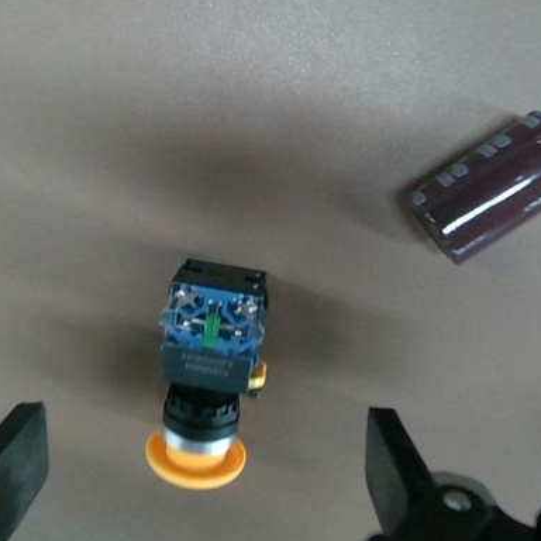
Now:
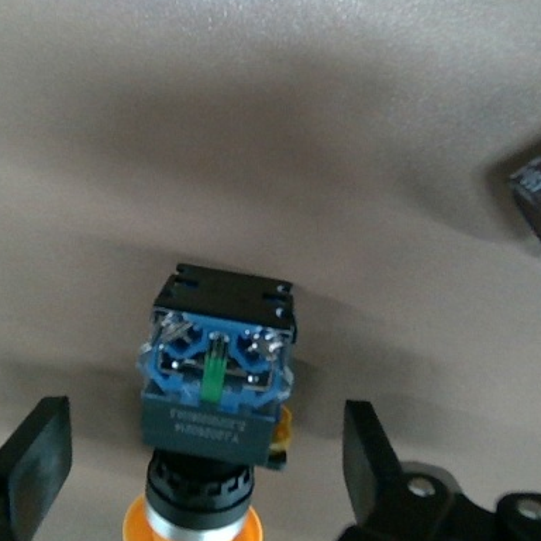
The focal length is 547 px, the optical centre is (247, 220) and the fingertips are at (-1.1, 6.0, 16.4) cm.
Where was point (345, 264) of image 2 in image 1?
[302, 255]
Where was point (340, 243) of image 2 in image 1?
[298, 241]
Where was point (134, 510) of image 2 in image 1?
[153, 436]
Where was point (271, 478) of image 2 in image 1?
[251, 404]
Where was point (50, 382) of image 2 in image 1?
[77, 333]
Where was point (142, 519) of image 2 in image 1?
[160, 437]
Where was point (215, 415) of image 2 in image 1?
[212, 356]
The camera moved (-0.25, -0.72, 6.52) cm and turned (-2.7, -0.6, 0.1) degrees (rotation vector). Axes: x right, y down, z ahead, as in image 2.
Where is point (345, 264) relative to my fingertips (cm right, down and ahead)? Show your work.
In image 1: (302, 255)
Lens distortion: small
Without the rotation = (302, 255) rotated by (2.7, 0.6, -0.1) degrees = (308, 229)
Parallax in x = 308 − 345 = -37 px
Pixels from centre = 308 − 247 = 61 px
Depth = (focal length × move right − pixels from centre × move ahead) ÷ parallax = (547 × (-0.25) − 61 × 6.52) ÷ (-37) = (-136.75 − 397.72) ÷ (-37) = -534.47 ÷ (-37) = 14.4 cm
Right of the camera = (x − centre x) × depth ÷ focal length = (345 − 247) × 14.4 ÷ 547 = 2.6 cm
Down from the camera = (y − centre y) × depth ÷ focal length = (264 − 220) × 14.4 ÷ 547 = 1.2 cm
Offset = (right, down, depth) − fingertips = (2.6, 1.2, 14.4) − (-1.1, 6.0, 16.4) = (3.7, -4.8, -2.0) cm
If I closed now, would that point be between the fingertips? no
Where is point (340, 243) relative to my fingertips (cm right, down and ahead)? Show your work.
In image 1: (298, 241)
Lens distortion: small
Without the rotation = (298, 241) rotated by (2.7, 0.6, -0.1) degrees = (304, 215)
Parallax in x = 304 − 340 = -36 px
Pixels from centre = 304 − 247 = 57 px
Depth = (focal length × move right − pixels from centre × move ahead) ÷ parallax = (547 × (-0.25) − 57 × 6.52) ÷ (-36) = (-136.75 − 371.64) ÷ (-36) = -508.39 ÷ (-36) = 14.1 cm
Right of the camera = (x − centre x) × depth ÷ focal length = (340 − 247) × 14.1 ÷ 547 = 2.4 cm
Down from the camera = (y − centre y) × depth ÷ focal length = (243 − 220) × 14.1 ÷ 547 = 0.6 cm
Offset = (right, down, depth) − fingertips = (2.4, 0.6, 14.1) − (-1.1, 6.0, 16.4) = (3.5, -5.4, -2.3) cm
If I closed now, would that point be between the fingertips? no
